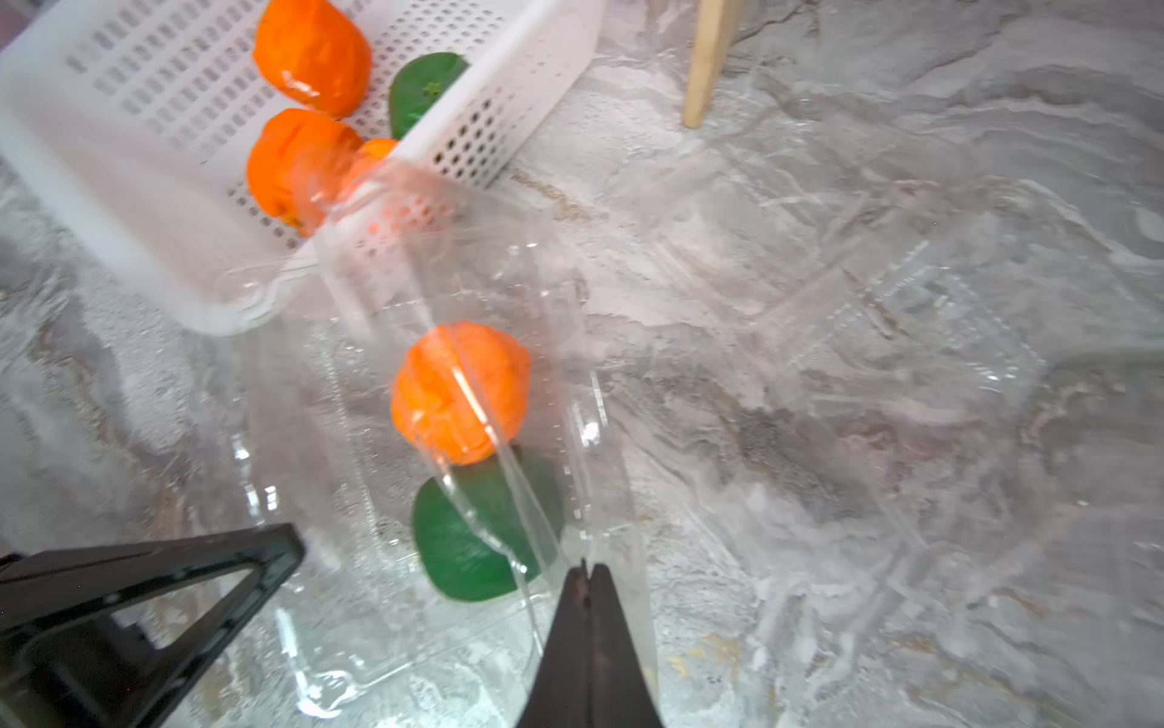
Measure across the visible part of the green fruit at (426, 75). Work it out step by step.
Physical span ≈ 5.7 cm
Edges: (389, 117), (448, 52)
Span in the image = √((448 − 389)² + (117 − 52)²) = 88 px
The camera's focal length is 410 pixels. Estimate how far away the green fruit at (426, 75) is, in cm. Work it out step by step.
Distance = focal length × physical span ÷ span in the image = 410 × 5.7 ÷ 88 = 26.6 cm
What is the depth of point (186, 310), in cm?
18.0
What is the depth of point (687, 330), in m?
0.269
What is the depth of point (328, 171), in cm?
24.9
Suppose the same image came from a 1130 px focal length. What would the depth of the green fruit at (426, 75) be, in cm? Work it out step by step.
Distance = focal length × physical span ÷ span in the image = 1130 × 5.7 ÷ 88 = 73.2 cm
